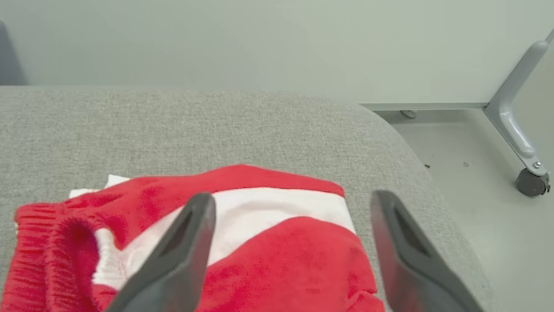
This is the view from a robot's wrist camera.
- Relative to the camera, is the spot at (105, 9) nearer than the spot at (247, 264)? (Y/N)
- N
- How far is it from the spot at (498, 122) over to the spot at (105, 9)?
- 32.4 inches
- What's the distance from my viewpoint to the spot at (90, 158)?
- 7.9 inches
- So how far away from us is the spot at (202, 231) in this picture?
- 3.7 inches
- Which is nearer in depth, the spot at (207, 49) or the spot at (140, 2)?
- the spot at (140, 2)
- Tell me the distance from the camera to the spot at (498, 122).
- 34.9 inches
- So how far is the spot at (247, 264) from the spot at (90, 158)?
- 4.1 inches
